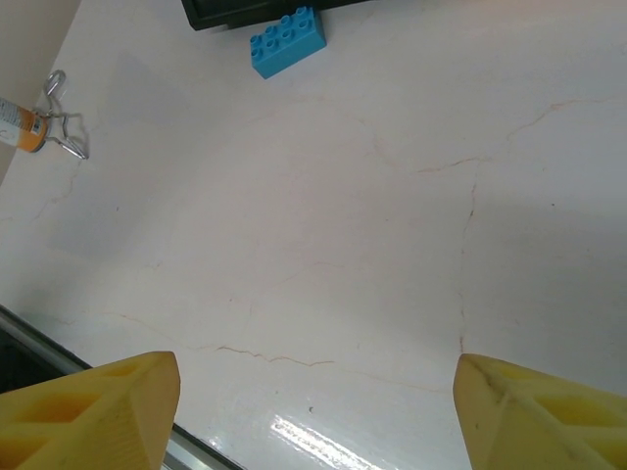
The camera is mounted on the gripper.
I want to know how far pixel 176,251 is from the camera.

Roughly 33.9 cm.

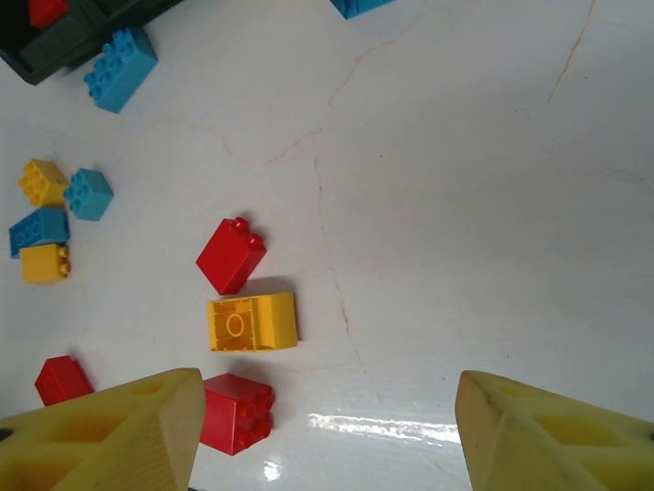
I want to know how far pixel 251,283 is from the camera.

Roughly 25.9 cm.

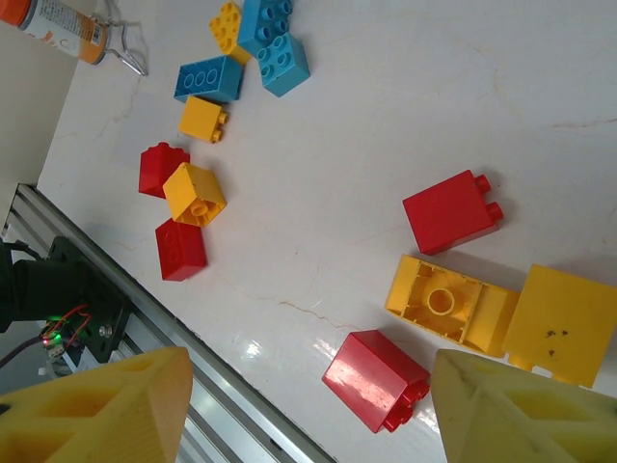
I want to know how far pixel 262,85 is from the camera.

Roughly 31.2 cm.

